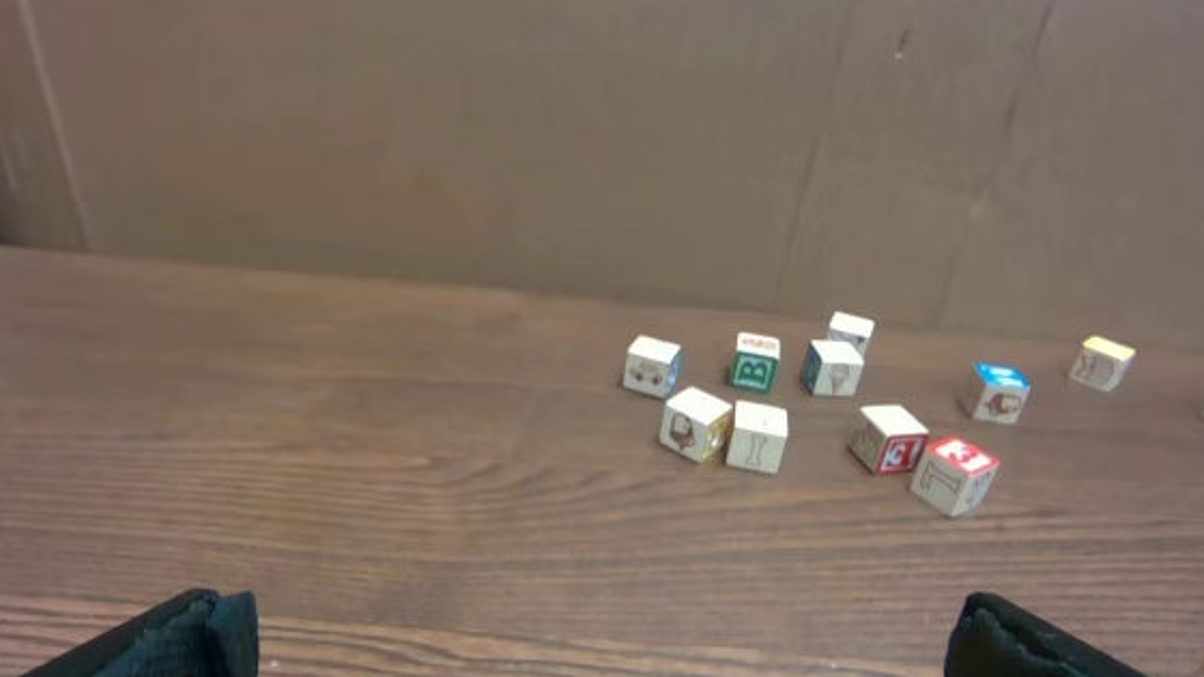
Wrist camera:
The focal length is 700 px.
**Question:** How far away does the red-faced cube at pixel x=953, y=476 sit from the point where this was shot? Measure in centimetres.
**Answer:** 38.9 centimetres

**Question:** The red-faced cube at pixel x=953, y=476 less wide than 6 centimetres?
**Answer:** yes

